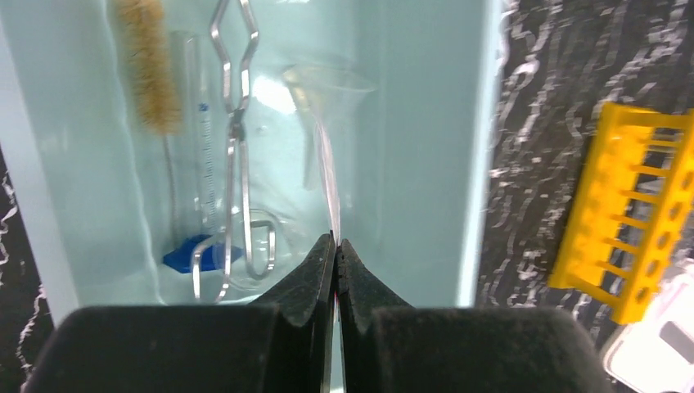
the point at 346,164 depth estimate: 0.32 metres
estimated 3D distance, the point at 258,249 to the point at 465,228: 0.17 metres
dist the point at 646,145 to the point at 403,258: 0.36 metres
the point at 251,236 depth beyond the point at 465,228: 0.08 metres
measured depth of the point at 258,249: 0.30 metres
